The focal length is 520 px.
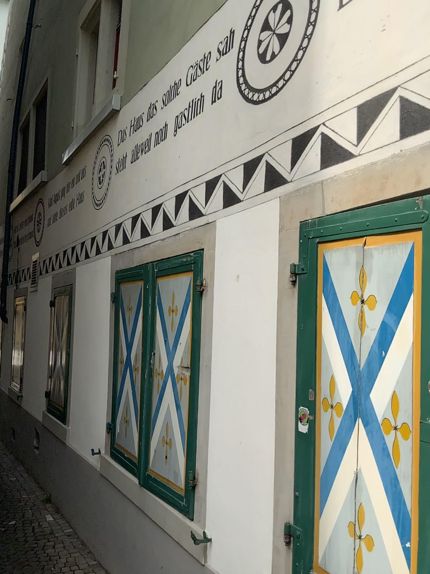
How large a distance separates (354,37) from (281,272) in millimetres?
979

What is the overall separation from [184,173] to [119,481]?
232 centimetres

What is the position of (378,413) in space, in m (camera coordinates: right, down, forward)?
(0.56, 0.43, 1.77)

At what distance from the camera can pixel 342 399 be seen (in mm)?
1926

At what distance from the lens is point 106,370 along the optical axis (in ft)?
14.1

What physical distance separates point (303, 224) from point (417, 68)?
2.39 ft

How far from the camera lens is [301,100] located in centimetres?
227

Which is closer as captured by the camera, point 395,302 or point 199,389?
point 395,302

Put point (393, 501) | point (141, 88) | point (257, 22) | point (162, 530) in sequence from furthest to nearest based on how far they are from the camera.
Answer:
point (141, 88) > point (162, 530) > point (257, 22) > point (393, 501)

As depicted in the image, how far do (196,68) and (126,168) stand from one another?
1.20 meters

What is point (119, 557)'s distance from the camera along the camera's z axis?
12.5 ft

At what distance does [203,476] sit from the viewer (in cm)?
278

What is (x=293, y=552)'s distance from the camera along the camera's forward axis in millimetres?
2085

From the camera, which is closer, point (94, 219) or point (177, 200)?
point (177, 200)

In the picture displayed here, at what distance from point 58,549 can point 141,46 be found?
4.39 meters

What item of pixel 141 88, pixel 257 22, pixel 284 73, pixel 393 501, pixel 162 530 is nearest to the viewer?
pixel 393 501

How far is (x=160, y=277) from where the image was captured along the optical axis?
11.3 feet

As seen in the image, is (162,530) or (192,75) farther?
(192,75)

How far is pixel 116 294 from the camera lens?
14.1ft

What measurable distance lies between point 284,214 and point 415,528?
1.32 metres

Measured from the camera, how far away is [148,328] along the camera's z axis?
355 cm

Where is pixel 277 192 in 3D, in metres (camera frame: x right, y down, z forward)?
(0.28, -0.43, 2.37)

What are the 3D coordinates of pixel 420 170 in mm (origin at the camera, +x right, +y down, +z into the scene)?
(675, -381, 1699)
